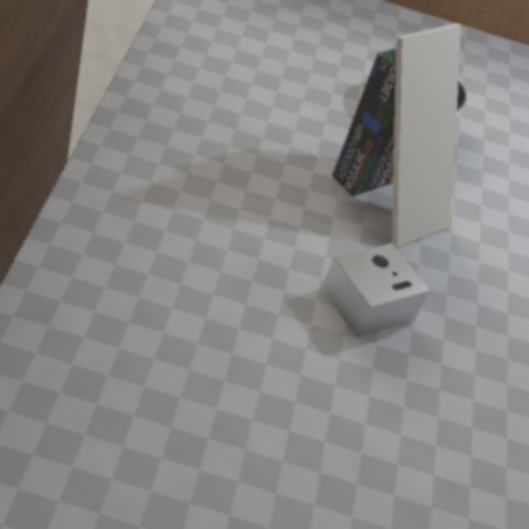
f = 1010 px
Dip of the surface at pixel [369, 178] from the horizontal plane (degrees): 90
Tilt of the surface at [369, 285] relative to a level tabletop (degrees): 0
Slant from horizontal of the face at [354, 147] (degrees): 90
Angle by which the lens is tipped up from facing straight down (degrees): 47
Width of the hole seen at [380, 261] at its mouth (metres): 0.02
